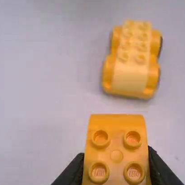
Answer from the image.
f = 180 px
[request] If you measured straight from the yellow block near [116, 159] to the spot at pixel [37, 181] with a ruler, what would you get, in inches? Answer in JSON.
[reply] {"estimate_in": 4.0}
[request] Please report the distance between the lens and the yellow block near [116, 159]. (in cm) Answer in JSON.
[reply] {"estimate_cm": 8.6}
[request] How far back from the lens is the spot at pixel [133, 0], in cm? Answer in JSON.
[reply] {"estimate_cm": 28.1}
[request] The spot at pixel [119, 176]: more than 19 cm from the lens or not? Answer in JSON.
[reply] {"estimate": false}
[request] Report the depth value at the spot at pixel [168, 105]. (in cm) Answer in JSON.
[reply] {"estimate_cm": 17.9}
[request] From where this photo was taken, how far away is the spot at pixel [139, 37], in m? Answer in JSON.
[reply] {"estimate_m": 0.182}
